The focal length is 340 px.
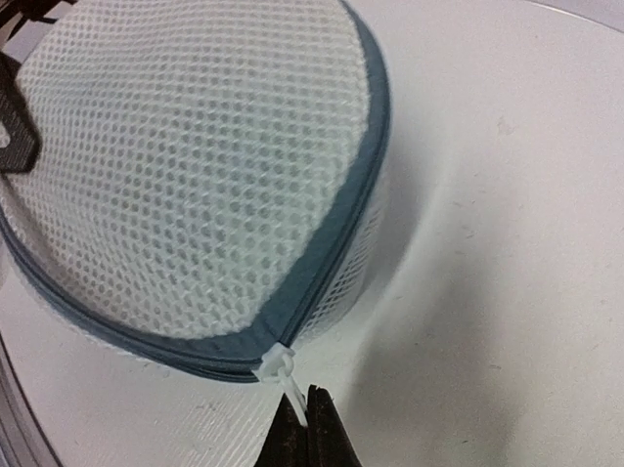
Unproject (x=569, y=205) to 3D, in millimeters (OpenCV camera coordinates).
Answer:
(176, -19, 183)

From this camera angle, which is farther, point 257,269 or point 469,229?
point 469,229

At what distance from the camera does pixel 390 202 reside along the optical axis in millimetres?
222

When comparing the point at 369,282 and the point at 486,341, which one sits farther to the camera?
the point at 369,282

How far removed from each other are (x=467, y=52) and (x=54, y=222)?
0.355 metres

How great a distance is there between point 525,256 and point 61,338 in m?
0.382

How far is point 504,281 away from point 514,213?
0.049m

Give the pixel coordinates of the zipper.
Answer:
(337,238)

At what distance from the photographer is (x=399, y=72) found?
0.284 metres

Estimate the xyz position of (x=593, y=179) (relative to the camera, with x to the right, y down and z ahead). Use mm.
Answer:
(207, -40, 185)

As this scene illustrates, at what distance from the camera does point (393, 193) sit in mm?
225

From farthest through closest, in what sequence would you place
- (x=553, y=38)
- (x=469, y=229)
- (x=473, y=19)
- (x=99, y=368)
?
1. (x=473, y=19)
2. (x=553, y=38)
3. (x=99, y=368)
4. (x=469, y=229)

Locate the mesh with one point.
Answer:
(186, 147)

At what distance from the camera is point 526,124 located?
0.222m

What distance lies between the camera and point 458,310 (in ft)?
0.582

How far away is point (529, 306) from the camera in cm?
16.5

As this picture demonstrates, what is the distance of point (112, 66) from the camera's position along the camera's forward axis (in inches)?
4.15

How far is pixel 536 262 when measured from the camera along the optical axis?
175 millimetres

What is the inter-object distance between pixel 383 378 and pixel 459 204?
0.120m
